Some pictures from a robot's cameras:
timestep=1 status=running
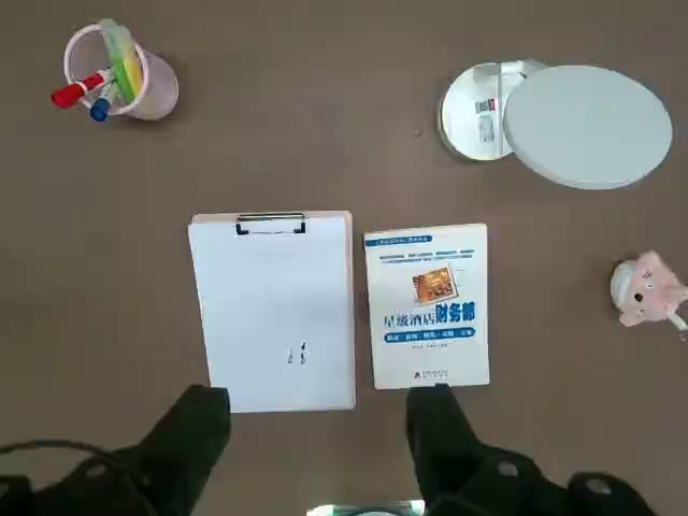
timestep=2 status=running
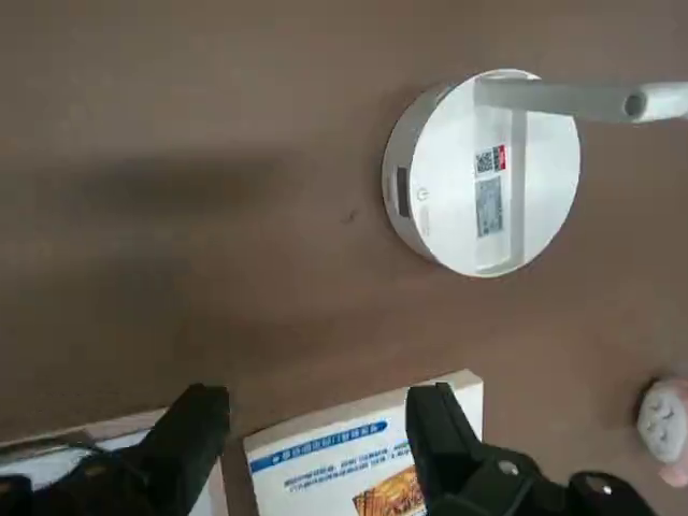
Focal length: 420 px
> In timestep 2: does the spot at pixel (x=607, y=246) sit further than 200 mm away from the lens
Yes
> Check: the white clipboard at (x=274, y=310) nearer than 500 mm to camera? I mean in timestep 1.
No
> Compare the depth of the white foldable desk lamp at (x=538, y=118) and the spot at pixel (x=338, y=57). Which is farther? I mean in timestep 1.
The spot at pixel (x=338, y=57)
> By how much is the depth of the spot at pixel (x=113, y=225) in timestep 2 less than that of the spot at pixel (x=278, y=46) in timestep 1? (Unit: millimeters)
319 mm
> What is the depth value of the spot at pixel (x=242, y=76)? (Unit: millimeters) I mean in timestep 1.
Approximately 536 mm
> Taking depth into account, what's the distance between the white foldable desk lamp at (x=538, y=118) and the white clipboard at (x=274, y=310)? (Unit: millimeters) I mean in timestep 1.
Approximately 421 mm
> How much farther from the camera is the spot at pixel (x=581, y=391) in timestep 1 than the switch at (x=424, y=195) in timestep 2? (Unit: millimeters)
426 mm
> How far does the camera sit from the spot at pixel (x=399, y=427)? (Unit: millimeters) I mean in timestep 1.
Approximately 659 mm
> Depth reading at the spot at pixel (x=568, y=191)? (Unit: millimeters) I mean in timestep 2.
Approximately 253 mm
